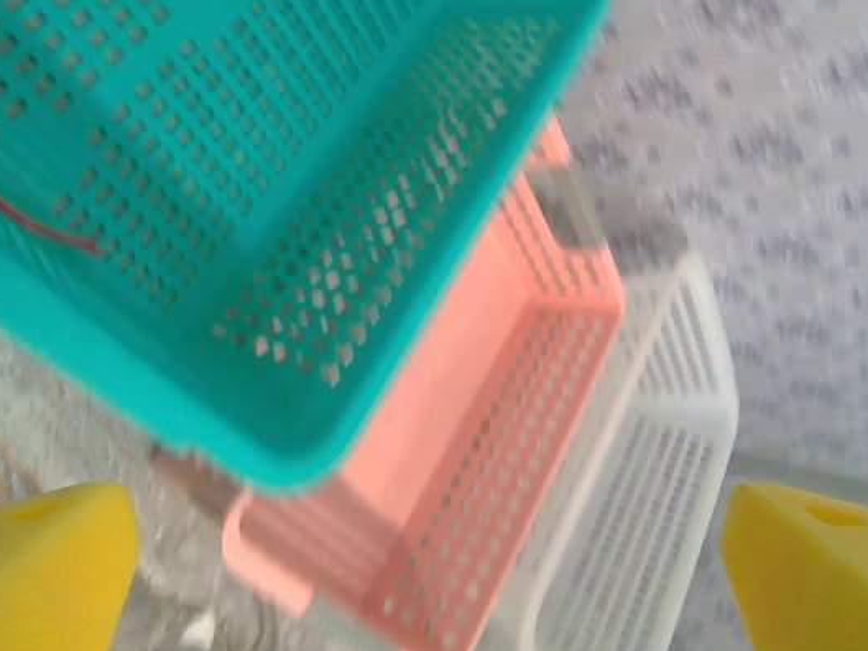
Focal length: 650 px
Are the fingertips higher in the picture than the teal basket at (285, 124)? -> No.
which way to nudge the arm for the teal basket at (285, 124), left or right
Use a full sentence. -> Compared with the jaws, the teal basket at (285, 124) is off to the left.
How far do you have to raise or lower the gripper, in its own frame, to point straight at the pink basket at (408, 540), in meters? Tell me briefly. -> It's 0.27 meters down.
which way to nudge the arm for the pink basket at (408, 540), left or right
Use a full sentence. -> Compared with the jaws, the pink basket at (408, 540) is off to the left.
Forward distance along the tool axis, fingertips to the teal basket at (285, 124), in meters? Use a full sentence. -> The approach depth from the fingertips to the teal basket at (285, 124) is about 0.27 meters.
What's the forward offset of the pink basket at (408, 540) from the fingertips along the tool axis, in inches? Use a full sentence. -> Measured along the approach axis, the fingertips are short of the pink basket at (408, 540) by 10 inches.
